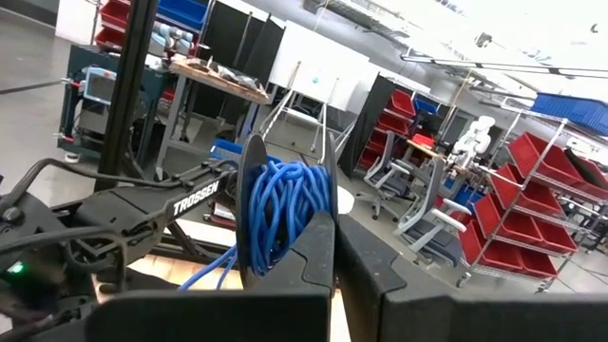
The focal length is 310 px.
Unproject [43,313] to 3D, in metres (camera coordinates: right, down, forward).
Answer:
(-0.206, 0.110, 0.240)

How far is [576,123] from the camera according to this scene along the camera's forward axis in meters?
2.51

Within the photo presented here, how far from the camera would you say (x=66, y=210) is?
290 millimetres

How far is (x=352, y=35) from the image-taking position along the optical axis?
5285mm

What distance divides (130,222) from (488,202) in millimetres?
3383

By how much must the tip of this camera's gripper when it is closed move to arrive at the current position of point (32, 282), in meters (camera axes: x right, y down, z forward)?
(-0.216, 0.064, 0.120)

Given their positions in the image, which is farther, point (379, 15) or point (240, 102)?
point (379, 15)

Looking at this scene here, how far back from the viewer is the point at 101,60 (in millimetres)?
2087

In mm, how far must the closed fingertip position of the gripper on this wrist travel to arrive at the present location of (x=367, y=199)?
4006

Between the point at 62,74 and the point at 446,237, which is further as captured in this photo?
the point at 62,74

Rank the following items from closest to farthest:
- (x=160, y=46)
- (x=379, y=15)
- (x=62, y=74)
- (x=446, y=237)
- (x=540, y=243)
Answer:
(x=160, y=46) < (x=446, y=237) < (x=540, y=243) < (x=62, y=74) < (x=379, y=15)

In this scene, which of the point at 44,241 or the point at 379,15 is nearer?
the point at 44,241

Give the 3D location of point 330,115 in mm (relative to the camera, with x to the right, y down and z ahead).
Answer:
(446, -1029, 5533)

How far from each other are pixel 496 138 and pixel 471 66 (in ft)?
8.14

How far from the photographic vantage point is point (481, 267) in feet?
9.67

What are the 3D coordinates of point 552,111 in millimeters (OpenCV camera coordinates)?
(2162, -534, 2661)

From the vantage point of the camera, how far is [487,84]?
541.5 cm

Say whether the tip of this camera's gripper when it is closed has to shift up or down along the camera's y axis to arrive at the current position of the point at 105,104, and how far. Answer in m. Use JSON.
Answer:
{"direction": "up", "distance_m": 0.528}

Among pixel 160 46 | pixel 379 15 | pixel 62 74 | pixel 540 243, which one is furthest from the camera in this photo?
pixel 379 15

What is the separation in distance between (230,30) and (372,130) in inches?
95.16

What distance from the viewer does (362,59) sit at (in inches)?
192.87

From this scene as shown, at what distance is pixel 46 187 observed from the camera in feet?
6.44

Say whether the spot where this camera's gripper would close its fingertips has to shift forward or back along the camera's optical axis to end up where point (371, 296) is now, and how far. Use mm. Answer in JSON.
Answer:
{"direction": "back", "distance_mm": 44}

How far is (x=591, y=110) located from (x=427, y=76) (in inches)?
134.19

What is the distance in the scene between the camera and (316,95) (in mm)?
4985

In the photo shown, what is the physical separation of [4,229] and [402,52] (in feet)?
19.87

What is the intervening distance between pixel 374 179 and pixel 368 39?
2801 mm
